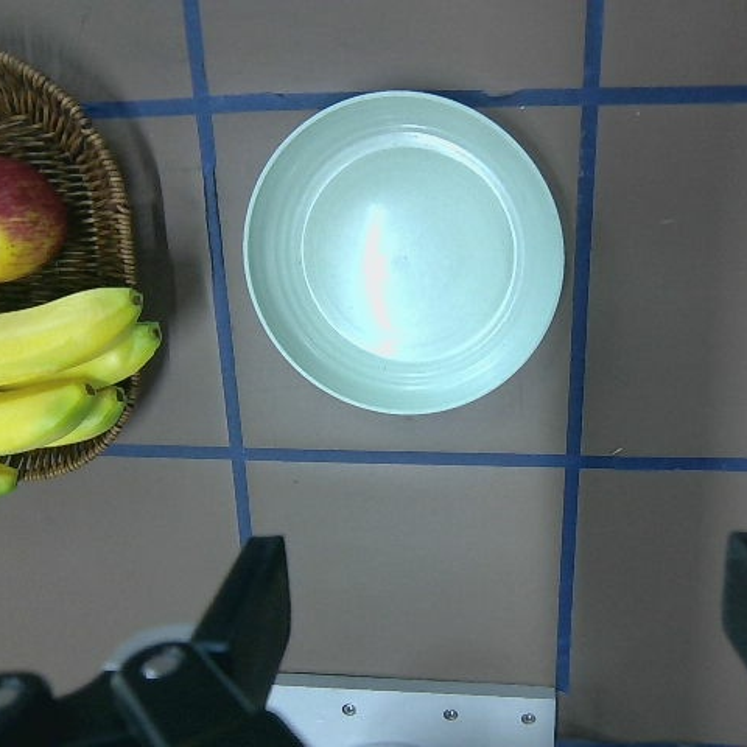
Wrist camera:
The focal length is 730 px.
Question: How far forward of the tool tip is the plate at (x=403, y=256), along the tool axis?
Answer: 0.32 m ahead.

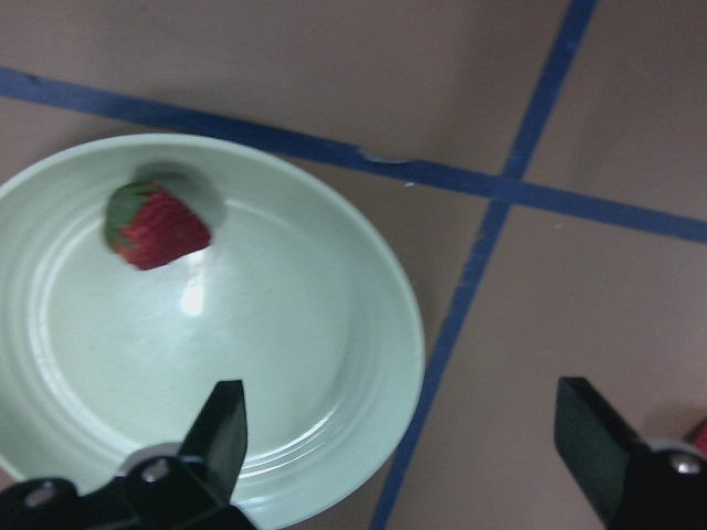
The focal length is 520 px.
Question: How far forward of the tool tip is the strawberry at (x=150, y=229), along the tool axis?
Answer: 0.04 m ahead.

